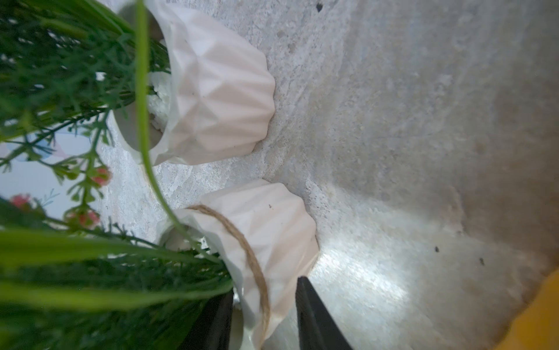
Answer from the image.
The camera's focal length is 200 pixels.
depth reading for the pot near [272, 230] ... 0.11 m
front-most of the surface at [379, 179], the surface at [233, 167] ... the surface at [379, 179]
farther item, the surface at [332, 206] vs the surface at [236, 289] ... the surface at [332, 206]
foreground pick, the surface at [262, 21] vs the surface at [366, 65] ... the surface at [366, 65]
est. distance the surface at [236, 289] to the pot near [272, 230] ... 0.03 m
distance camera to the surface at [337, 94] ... 0.11 m
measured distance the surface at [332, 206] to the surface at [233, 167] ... 0.08 m
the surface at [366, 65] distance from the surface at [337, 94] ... 0.02 m
